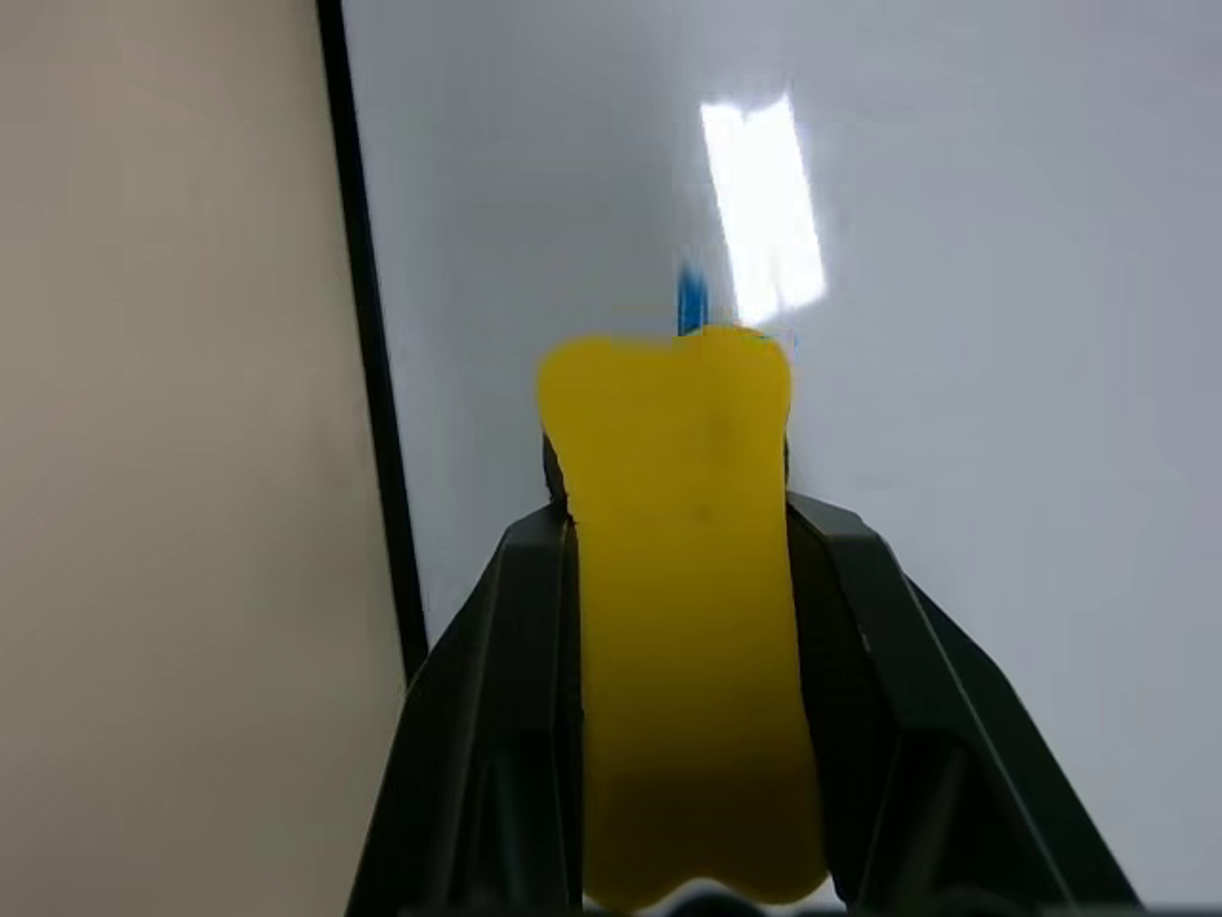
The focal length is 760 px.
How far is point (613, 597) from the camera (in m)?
0.077
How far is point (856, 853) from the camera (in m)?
0.065
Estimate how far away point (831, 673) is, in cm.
6.8
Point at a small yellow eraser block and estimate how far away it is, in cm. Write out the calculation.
Location: (669, 430)
Opposite edges: (660, 344), (700, 876)
Size in pixels = √((700 - 660)² + (876 - 344)²) = 534 px
True size ≈ 5.4 cm
Distance from the camera = focal length × true size / size in pixels = 760 × 5.4 / 534 = 7.7 cm
